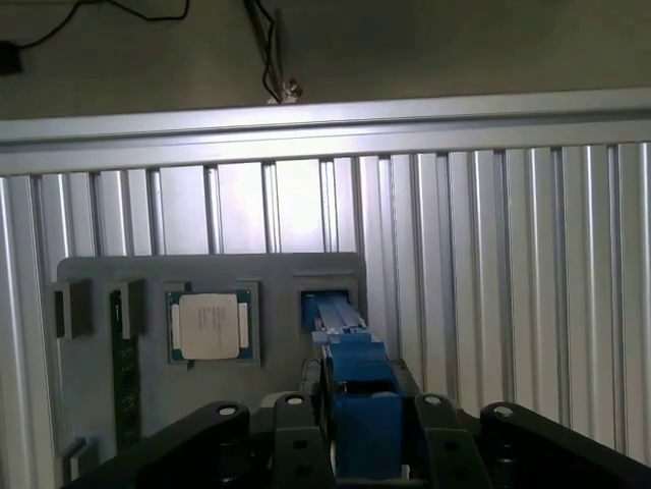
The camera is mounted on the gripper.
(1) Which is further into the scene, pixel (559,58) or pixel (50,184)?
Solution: That's pixel (559,58).
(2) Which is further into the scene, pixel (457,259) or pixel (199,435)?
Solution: That's pixel (457,259).
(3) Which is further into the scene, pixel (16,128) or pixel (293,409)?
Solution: That's pixel (16,128).
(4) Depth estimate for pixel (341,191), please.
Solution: Pixel (341,191) sits about 27.4 centimeters away.
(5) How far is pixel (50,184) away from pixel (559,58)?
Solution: Approximately 126.9 centimeters.
